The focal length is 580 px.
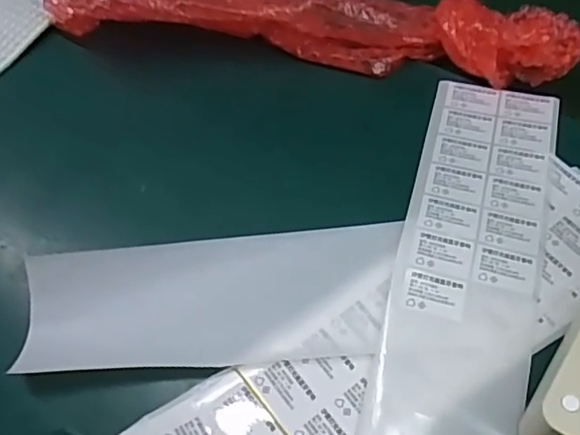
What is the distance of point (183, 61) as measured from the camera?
52.6cm

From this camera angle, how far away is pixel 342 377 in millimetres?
350

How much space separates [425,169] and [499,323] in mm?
125

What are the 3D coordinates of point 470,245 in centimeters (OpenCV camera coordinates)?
(12.1, 1.9, 37.7)

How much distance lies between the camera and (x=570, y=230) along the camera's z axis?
1.247 ft

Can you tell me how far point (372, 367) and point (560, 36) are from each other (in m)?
0.28

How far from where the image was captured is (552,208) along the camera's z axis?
39.1 cm

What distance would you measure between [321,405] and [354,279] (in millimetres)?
86

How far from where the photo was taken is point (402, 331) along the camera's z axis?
13.93 inches

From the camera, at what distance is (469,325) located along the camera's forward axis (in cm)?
34.9

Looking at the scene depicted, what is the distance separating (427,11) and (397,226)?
7.71 inches

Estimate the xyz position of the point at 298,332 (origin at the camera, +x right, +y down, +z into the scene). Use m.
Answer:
(0.006, 0.075, 0.371)

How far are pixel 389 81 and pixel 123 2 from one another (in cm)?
22.2

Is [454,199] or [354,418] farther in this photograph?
[454,199]

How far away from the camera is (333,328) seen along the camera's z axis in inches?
14.44

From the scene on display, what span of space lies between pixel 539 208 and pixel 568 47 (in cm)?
12.7

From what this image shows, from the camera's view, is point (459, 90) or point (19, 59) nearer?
point (459, 90)

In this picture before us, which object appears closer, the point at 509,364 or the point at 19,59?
the point at 509,364

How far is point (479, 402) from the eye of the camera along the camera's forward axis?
32.3cm

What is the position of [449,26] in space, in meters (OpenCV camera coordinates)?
(0.126, -0.149, 0.455)

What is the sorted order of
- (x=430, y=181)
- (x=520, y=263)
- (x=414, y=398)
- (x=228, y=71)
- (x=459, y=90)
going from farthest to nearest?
1. (x=228, y=71)
2. (x=459, y=90)
3. (x=430, y=181)
4. (x=520, y=263)
5. (x=414, y=398)

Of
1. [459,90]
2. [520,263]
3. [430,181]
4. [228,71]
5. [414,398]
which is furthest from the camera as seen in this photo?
[228,71]

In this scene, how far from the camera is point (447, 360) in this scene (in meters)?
0.34
